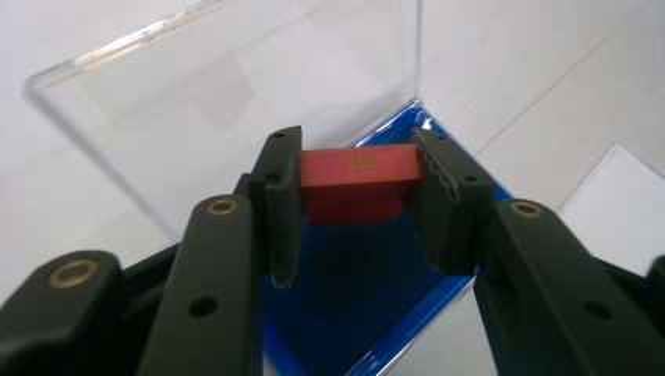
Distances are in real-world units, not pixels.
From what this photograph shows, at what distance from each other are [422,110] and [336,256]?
0.293ft

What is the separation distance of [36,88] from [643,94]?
0.36m

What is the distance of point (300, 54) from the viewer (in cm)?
20.8

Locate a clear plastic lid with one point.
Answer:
(237, 94)

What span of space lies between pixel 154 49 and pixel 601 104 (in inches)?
10.93

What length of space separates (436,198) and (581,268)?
0.119 ft

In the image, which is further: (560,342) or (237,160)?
(237,160)

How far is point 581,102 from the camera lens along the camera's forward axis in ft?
0.70

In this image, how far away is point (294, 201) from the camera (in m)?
0.09

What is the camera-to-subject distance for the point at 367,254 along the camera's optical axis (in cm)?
15.0

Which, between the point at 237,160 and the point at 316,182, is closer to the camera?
the point at 316,182

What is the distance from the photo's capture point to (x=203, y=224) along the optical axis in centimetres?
7.1

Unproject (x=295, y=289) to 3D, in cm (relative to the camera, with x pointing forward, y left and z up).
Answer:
(14.2, 1.5, -4.2)

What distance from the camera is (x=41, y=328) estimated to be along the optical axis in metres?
0.05

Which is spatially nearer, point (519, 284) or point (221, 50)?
point (519, 284)

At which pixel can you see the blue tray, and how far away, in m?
[353, 306], 0.141 m

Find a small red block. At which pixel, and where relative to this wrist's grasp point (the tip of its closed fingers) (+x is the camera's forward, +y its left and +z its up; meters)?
(356, 176), offset (-0.007, -0.002, -0.001)

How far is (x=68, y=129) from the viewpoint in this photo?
0.577ft

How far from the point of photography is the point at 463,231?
84 millimetres

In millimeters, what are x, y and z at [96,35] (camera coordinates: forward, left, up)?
(200, 140, 91)
